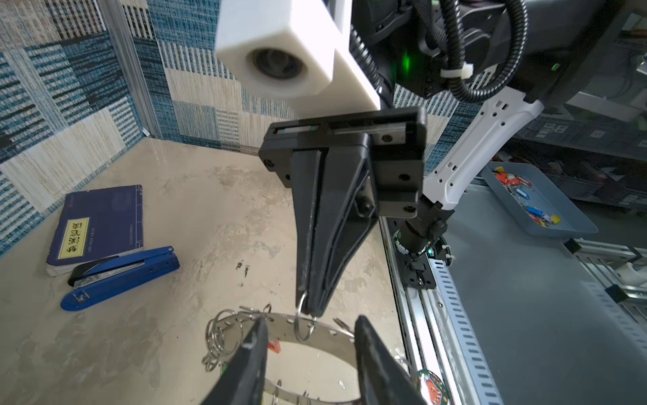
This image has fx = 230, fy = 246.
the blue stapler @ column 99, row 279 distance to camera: 36.5 cm
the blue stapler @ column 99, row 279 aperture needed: 6.2 cm
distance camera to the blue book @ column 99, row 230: 44.2 cm
